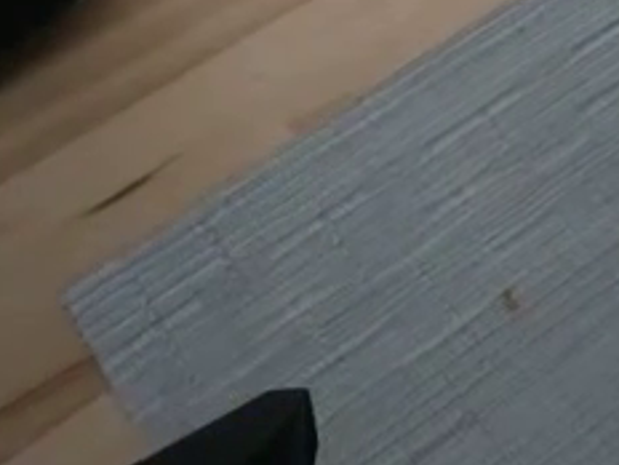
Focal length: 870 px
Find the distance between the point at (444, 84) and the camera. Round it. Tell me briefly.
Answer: I'd say 10 inches.
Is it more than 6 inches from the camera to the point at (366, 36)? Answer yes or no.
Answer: Yes.
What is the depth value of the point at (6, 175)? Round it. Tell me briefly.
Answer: Looks like 10 inches.
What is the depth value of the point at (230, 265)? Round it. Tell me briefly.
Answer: 10 inches or so.
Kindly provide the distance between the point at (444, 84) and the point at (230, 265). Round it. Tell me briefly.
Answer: Best guess: 3 inches.
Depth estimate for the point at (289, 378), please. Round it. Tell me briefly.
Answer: 9 inches.
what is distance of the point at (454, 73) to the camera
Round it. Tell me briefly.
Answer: Approximately 10 inches.
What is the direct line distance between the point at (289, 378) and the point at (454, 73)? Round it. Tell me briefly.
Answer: About 4 inches, straight-line.
